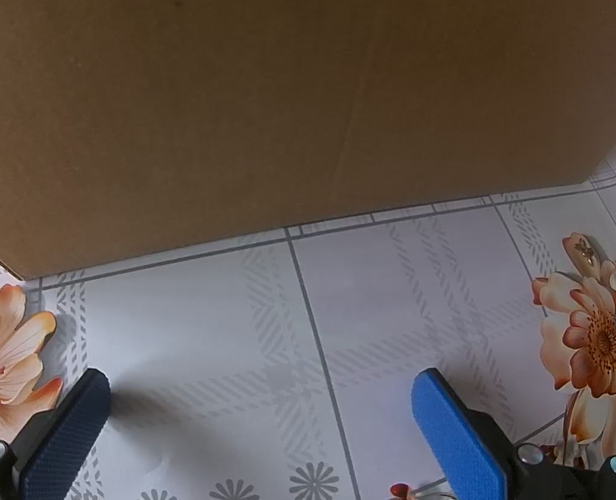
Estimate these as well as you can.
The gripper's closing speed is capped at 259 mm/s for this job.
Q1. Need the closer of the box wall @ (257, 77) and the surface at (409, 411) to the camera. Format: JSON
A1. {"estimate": "box wall @ (257, 77)"}

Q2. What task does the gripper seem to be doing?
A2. Possibly approaching or handling a cardboard box

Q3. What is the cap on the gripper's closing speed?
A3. 259 mm/s

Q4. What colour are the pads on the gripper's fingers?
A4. The pads on the gripper's fingers are blue.

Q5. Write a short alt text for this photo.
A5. A gripper's two fingers reach toward the side of a cardboard box on a floral-patterned tablecloth.

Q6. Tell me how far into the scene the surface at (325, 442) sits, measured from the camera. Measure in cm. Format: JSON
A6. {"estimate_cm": 10.4}

